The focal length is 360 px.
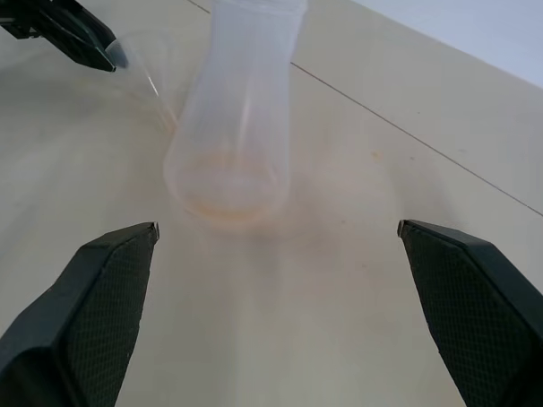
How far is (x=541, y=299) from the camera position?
0.062m

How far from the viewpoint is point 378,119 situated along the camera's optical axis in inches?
14.44

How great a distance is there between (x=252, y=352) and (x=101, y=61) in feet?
0.661

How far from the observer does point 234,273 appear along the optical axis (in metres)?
0.203

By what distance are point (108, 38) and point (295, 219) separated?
17.2cm

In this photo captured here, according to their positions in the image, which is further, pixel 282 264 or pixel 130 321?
pixel 282 264

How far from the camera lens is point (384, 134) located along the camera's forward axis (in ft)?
1.147

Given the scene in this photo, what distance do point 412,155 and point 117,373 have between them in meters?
0.319

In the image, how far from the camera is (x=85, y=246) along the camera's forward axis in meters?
0.073

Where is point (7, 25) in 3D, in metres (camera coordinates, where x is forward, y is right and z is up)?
(0.216, -0.164, 0.111)

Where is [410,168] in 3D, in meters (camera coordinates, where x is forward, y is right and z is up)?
(0.317, 0.124, 0.031)

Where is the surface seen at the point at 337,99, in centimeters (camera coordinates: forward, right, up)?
(37.5, 6.9, 11.0)

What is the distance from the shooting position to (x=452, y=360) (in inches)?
2.99

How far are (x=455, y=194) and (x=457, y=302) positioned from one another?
0.259 meters

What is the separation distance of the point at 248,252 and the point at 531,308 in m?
0.167

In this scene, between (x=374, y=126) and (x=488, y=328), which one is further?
(x=374, y=126)

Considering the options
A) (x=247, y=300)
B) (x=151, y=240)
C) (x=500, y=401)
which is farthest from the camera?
(x=247, y=300)

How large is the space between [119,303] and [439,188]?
0.293 meters

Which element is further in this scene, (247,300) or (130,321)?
(247,300)

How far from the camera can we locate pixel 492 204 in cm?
30.2

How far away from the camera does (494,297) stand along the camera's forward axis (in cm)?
6.4

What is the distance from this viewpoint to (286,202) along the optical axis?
0.825 ft

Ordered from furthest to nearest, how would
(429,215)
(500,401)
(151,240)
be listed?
1. (429,215)
2. (151,240)
3. (500,401)
